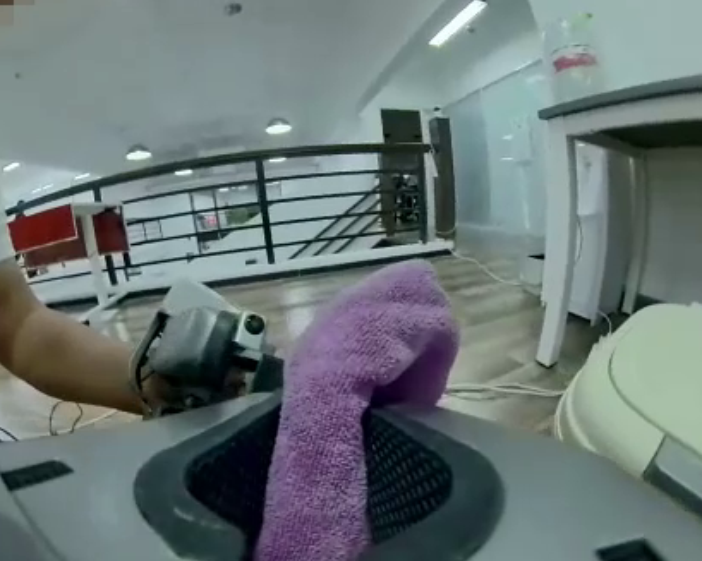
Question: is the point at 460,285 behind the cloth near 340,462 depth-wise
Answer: yes

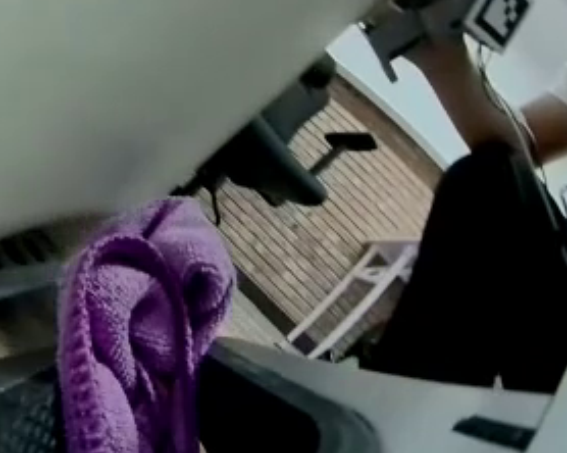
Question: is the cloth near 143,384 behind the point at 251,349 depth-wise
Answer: no

